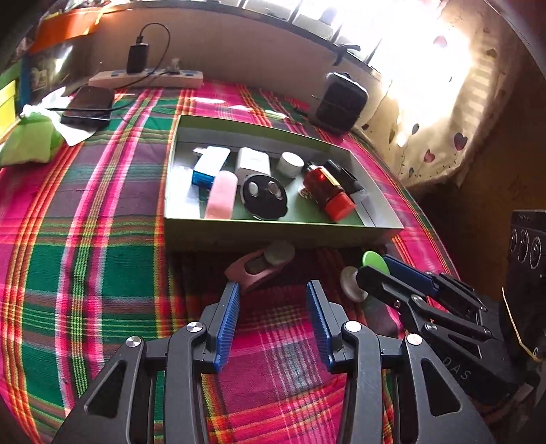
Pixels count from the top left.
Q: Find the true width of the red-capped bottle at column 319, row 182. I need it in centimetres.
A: Something like 3.1 centimetres.
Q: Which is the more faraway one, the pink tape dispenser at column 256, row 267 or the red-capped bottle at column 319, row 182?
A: The red-capped bottle sits farther back.
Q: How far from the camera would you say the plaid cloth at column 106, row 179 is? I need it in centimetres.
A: 14.2 centimetres or so.
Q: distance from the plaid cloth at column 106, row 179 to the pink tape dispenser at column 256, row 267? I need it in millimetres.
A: Straight line: 156 millimetres.
